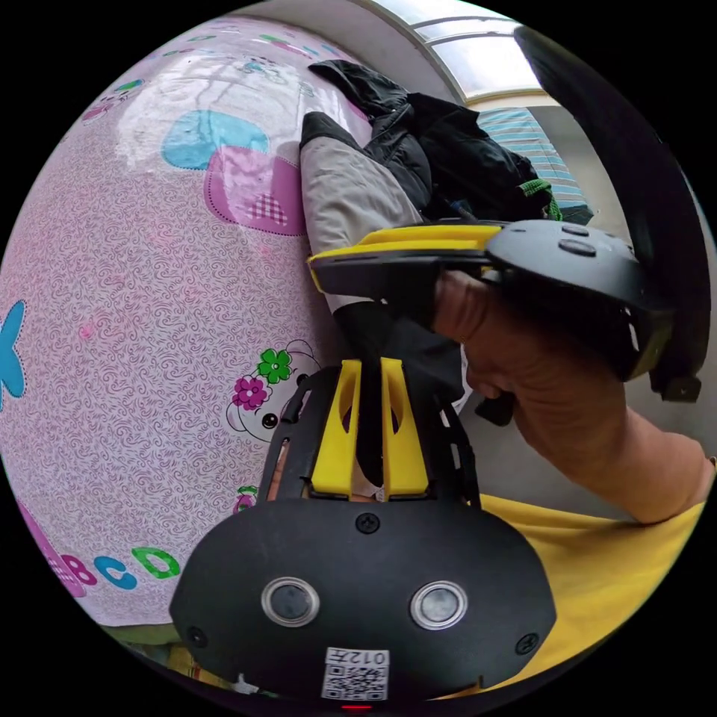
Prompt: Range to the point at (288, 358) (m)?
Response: 0.208

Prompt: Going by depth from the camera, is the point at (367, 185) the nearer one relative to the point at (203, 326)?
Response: No.

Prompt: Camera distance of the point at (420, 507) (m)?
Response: 0.050

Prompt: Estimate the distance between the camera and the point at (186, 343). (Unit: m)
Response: 0.133

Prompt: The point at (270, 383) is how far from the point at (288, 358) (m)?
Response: 0.032

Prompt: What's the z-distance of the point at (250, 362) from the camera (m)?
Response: 0.178

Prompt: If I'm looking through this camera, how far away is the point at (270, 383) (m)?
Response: 0.193

